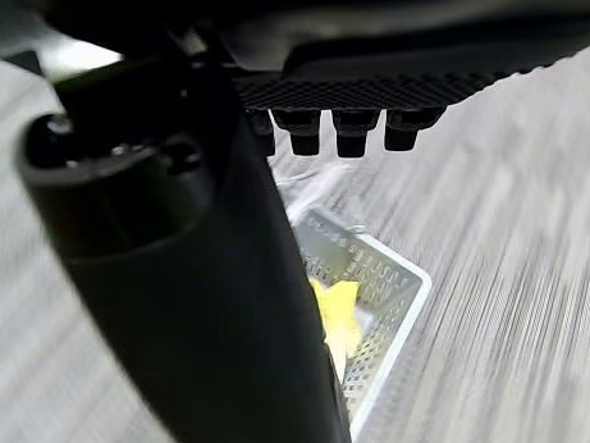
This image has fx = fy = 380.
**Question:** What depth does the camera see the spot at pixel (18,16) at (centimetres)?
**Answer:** 5.6 centimetres

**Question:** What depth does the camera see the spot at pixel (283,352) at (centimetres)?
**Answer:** 7.9 centimetres

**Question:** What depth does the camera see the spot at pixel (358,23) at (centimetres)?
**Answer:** 5.4 centimetres

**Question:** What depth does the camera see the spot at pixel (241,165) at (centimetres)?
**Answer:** 6.5 centimetres

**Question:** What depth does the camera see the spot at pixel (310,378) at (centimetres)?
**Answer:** 8.6 centimetres

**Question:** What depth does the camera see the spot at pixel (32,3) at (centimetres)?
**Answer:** 5.4 centimetres

